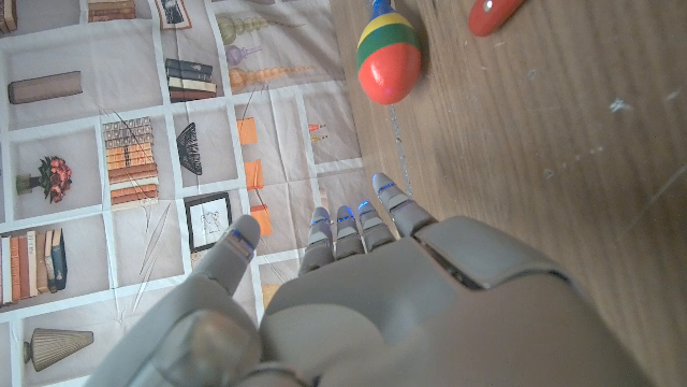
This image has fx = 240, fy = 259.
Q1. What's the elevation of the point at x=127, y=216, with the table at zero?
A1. Its height is 20.6 in.

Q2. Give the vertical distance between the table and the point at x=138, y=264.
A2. It's 20.3 in up.

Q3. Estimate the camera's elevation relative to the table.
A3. It's 4.4 in up.

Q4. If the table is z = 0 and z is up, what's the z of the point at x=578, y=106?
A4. Its height is 0.0 in.

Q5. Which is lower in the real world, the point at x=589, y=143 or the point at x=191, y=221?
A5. It's the point at x=589, y=143.

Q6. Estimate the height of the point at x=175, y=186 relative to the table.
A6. Its height is 16.4 in.

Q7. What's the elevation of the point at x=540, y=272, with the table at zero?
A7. It's 2.5 in up.

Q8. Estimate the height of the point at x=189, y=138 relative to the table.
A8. Its height is 14.7 in.

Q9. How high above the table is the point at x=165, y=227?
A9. It's 17.7 in up.

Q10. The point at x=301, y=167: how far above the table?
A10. Its height is 5.5 in.

